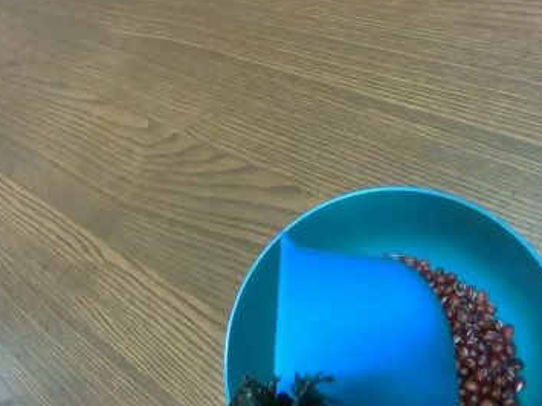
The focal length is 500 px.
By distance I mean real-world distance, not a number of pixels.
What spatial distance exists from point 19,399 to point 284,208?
0.296 metres

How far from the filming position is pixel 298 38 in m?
0.457

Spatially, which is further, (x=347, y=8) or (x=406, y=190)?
(x=347, y=8)

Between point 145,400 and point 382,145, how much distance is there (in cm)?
27.3

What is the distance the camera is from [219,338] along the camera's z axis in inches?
14.98

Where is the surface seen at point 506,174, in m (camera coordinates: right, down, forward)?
(0.161, -0.019, 0.334)

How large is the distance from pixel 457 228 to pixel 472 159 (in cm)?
11.2

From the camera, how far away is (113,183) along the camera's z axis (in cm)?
48.8

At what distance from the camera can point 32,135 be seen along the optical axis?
569 mm

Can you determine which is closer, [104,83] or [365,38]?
[365,38]

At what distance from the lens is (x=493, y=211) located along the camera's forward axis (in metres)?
0.328

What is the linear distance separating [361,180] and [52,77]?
408mm

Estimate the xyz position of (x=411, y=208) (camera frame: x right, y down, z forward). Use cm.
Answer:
(7.5, 0.3, 26.0)

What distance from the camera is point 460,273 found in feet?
0.911

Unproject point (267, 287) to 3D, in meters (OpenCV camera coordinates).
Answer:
(-0.001, 0.048, 0.280)

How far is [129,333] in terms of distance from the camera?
0.417 metres

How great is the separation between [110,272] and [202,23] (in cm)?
26.6

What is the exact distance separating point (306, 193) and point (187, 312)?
136 millimetres

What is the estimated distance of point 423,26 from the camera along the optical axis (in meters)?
0.405

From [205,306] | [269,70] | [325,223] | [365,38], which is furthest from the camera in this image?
[269,70]

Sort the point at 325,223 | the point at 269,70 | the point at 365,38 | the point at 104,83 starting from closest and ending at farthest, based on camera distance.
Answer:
the point at 325,223, the point at 365,38, the point at 269,70, the point at 104,83

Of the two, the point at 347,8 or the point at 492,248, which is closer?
the point at 492,248

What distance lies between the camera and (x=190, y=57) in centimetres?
50.7
